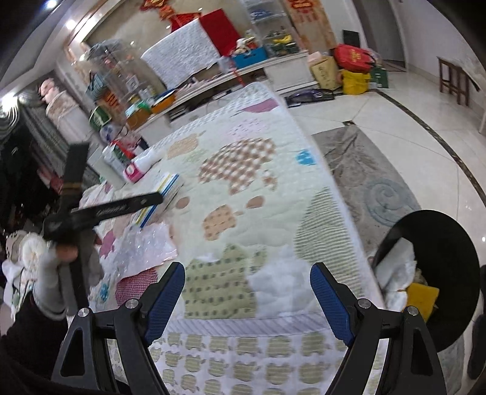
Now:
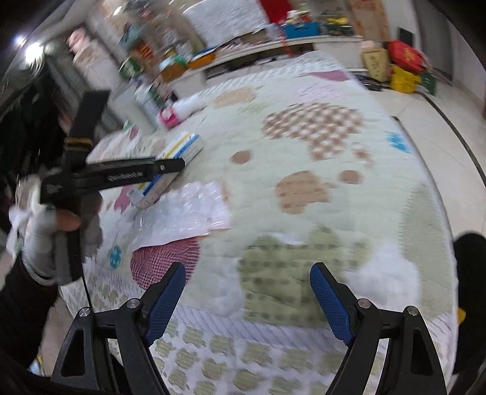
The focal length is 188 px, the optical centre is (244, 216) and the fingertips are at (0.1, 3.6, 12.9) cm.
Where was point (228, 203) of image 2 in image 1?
[173, 240]
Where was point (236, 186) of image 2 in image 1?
[178, 226]
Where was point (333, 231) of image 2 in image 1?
[240, 247]
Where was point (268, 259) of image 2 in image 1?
[196, 274]
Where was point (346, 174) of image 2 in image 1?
[253, 200]
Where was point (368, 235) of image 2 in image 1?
[267, 245]
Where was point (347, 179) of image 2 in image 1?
[254, 204]
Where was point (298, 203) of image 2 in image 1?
[216, 232]
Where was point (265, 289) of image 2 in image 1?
[195, 295]
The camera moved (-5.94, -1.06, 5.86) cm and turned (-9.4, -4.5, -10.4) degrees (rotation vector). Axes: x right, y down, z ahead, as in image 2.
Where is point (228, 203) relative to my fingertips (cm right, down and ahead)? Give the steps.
In image 1: (173, 240)
Lens distortion: too large to triangulate
Depth by eye ~ 18.1 cm
Right of the camera = (x - centre x) * depth / focal length = (228 - 244) * 18.1 / 188 = -1.5 cm
Down from the camera = (y - centre y) * depth / focal length = (203 - 216) * 18.1 / 188 = -1.3 cm
Offset = (right, down, depth) - fingertips = (-1.5, -1.3, 18.1) - (0.1, 3.6, 12.9) = (-1.6, -4.9, 5.2) cm
Is that point where the fingertips would close? no
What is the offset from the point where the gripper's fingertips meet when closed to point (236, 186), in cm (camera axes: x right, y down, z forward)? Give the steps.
In image 1: (178, 226)
Lens distortion: too large to triangulate
Depth by eye ~ 19.1 cm
Right of the camera = (x - centre x) * depth / focal length = (236 - 244) * 19.1 / 188 = -0.8 cm
Down from the camera = (y - centre y) * depth / focal length = (186 - 216) * 19.1 / 188 = -3.0 cm
Offset = (right, down, depth) - fingertips = (-0.8, -3.0, 19.1) - (0.1, 3.6, 12.9) = (-0.9, -6.6, 6.2) cm
Is that point where the fingertips would close? no
